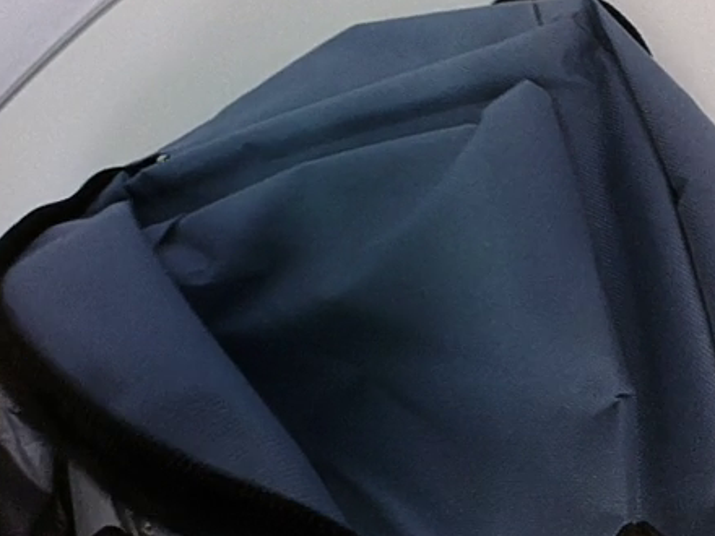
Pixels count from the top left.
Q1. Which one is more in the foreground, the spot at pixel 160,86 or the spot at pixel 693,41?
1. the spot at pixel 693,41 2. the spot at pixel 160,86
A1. 1

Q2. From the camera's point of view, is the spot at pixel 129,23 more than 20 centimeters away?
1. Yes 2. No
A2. 1

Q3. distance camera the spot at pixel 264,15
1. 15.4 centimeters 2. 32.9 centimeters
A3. 2

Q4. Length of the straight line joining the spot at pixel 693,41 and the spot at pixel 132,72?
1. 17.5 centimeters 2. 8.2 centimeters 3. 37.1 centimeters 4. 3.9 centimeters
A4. 3

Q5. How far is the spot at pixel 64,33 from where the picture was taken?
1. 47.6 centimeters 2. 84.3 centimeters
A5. 1

